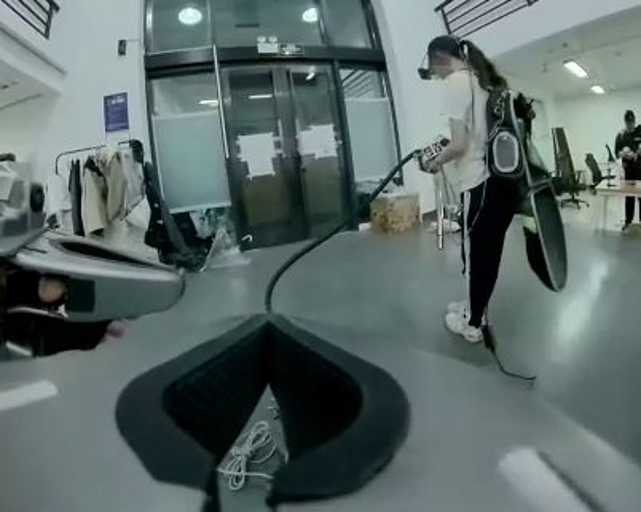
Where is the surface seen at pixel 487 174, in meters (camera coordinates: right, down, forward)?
(0.677, -0.288, 0.854)

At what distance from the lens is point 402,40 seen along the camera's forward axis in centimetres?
204.1

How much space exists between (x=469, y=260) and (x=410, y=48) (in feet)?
8.566

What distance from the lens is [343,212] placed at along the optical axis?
2.841 metres

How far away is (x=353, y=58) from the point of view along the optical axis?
87.08 inches

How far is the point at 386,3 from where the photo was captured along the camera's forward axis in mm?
1838

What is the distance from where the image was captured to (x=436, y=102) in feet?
7.890

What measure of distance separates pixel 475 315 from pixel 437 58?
1166 millimetres

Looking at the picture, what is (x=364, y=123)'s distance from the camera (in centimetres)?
254.1

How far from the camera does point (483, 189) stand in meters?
0.871

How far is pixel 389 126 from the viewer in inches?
104.43

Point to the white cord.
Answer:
(251, 450)

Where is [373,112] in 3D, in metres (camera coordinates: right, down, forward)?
(0.688, -1.658, 2.534)
